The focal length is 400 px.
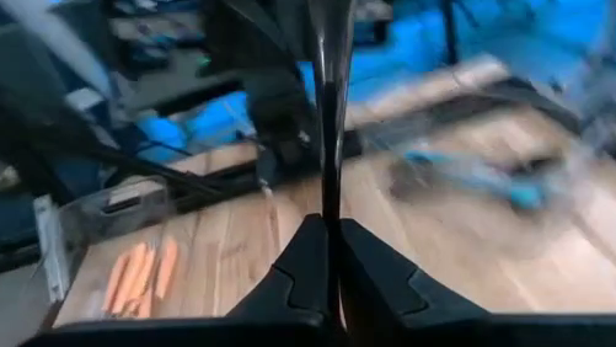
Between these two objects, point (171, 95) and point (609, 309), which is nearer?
point (609, 309)

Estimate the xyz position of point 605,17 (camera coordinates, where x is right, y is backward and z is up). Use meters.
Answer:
(2.008, -2.659, 1.050)

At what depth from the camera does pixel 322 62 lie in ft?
0.306

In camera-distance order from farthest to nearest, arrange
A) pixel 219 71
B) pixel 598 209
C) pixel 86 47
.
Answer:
1. pixel 86 47
2. pixel 598 209
3. pixel 219 71

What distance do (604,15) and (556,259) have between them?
3139 mm

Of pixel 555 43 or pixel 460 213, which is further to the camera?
pixel 555 43

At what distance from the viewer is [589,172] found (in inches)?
18.05

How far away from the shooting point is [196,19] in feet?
0.779

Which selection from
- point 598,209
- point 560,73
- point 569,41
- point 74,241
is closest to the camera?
point 598,209

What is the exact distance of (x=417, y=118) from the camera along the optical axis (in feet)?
2.063

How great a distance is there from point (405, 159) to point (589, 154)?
0.221 metres

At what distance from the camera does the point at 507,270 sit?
0.392m

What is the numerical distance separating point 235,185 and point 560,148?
453 mm

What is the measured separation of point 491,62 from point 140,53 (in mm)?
660

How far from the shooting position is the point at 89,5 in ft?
5.786

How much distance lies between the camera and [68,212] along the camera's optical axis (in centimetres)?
57.4

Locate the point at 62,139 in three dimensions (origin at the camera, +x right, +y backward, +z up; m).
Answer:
(-0.338, -0.538, 0.046)

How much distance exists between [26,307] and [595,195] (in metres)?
0.717

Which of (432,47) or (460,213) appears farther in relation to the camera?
(432,47)

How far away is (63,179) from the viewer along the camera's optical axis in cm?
59.3

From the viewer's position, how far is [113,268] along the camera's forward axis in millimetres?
552

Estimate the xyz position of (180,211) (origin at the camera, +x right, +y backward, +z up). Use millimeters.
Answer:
(-202, -627, -59)

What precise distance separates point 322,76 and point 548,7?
146.47 inches
